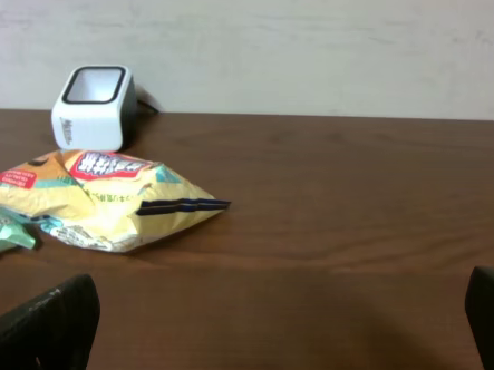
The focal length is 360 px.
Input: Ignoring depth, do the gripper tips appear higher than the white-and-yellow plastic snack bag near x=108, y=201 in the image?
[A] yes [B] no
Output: B
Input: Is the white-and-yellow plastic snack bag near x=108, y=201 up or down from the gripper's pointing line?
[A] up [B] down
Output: B
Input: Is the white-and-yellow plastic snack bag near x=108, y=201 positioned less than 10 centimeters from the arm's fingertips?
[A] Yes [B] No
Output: B
